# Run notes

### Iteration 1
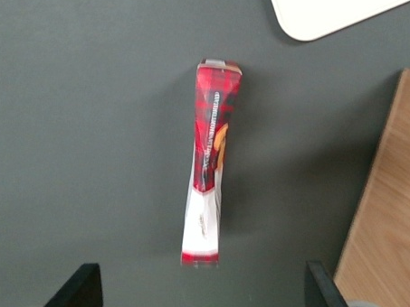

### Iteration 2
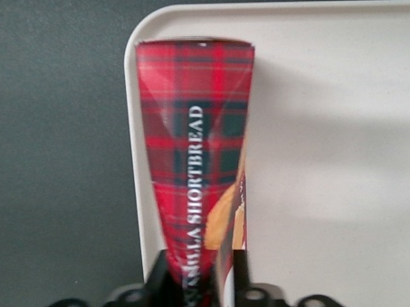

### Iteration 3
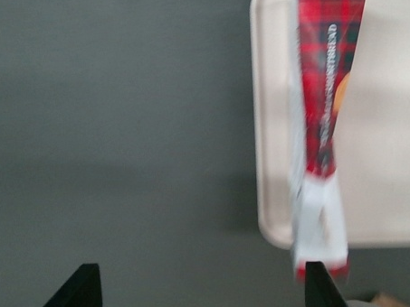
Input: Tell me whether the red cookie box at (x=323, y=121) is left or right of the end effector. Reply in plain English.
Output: To bring the tool in line with the red cookie box at (x=323, y=121), nudge it right.
